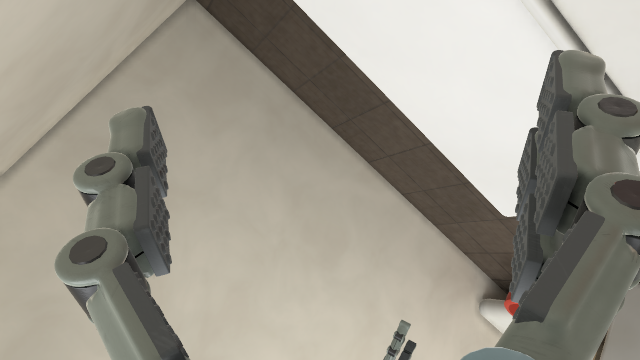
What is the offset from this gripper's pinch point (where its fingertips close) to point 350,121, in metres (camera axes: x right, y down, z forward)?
(0.156, -0.293, 2.258)

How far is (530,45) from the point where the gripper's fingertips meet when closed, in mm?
443

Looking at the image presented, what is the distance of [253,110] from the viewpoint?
2347mm

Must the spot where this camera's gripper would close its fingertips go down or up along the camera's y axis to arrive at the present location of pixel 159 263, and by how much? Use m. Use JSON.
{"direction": "down", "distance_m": 0.039}

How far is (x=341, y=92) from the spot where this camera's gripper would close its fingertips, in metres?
2.14

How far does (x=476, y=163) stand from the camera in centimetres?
71.6

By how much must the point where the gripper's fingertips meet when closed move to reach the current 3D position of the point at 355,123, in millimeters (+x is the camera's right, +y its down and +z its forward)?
(182, -281, 2247)

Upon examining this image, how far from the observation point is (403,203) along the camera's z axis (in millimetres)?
2733

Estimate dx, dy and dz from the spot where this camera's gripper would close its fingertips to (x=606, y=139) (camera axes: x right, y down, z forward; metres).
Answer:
(0.054, 0.010, -0.049)

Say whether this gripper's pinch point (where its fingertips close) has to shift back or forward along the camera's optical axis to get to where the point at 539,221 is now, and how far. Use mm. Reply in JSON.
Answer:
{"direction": "back", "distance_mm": 47}

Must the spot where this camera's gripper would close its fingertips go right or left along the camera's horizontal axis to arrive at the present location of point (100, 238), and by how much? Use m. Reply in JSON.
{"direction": "left", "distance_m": 0.055}

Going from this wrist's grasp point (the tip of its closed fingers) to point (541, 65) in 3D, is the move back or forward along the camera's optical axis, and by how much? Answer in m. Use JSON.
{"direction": "forward", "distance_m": 0.369}

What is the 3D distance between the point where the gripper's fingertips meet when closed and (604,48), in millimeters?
429

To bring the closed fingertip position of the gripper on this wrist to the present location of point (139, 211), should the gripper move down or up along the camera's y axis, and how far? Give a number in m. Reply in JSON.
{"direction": "down", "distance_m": 0.026}

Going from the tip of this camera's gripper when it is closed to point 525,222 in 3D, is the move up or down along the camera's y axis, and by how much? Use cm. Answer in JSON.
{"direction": "down", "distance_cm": 2.9}

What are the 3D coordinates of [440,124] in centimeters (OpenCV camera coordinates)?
(18.4, -8.5, 68.8)

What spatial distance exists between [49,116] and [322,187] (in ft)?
4.34

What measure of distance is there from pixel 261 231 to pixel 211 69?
85.4 centimetres

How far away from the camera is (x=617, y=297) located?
73 mm

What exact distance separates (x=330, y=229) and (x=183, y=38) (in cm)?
123.7
